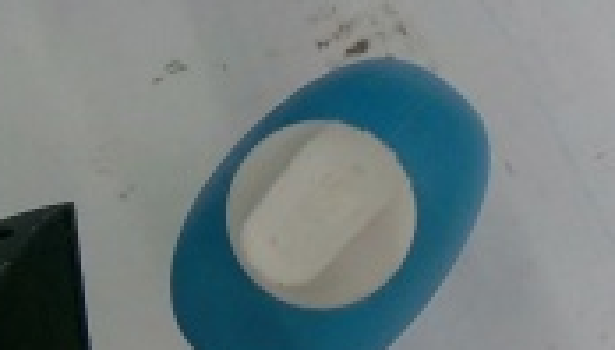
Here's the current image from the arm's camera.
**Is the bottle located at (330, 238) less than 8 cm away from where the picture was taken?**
No.

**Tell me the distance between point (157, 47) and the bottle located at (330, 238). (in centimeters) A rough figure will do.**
That's roughly 23 cm.

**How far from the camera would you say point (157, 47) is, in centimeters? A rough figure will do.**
The camera is 34 cm from point (157, 47).

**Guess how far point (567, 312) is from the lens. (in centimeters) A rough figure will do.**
It's 31 cm away.

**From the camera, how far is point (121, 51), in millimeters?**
It's 339 mm away.

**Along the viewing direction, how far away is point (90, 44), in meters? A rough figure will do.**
About 0.34 m.

